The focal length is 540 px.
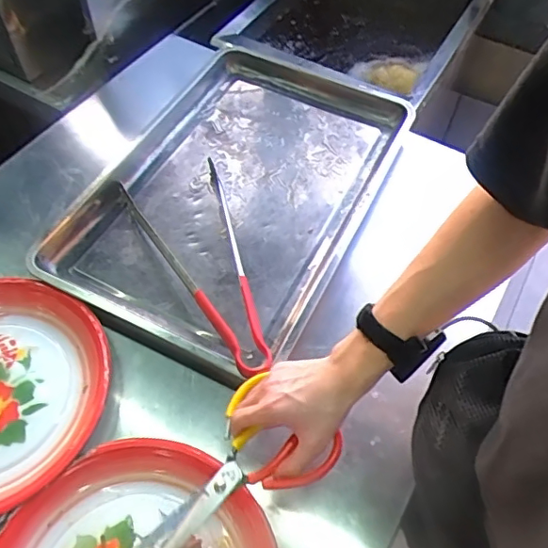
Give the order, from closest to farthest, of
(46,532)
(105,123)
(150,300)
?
(46,532) < (150,300) < (105,123)

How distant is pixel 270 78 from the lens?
1025 mm

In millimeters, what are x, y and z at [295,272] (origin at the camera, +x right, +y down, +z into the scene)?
(31, -2, 789)

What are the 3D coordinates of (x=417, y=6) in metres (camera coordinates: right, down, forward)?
(0.351, -0.654, 1.331)

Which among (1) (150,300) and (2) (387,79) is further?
(2) (387,79)

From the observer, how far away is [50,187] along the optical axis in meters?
0.878

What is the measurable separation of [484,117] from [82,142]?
111.5cm

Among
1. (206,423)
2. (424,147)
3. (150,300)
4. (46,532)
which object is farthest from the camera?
(424,147)

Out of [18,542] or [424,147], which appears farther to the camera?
[424,147]

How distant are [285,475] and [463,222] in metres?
0.301

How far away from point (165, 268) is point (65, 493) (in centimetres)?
31.7

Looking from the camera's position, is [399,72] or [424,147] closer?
[424,147]

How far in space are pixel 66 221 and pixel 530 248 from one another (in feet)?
2.014

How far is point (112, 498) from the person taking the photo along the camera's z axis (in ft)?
1.996

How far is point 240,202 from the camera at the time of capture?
0.864m

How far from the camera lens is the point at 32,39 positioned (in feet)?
3.322

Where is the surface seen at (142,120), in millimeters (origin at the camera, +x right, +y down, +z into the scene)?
(-265, -308, 1098)

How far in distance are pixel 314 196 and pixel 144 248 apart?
28.1cm

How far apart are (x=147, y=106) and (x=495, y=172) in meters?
0.833

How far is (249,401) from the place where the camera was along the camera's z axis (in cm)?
57.0

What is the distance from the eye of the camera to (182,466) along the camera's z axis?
2.025 ft

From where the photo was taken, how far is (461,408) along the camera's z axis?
46.6 cm

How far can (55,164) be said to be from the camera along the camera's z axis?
919mm
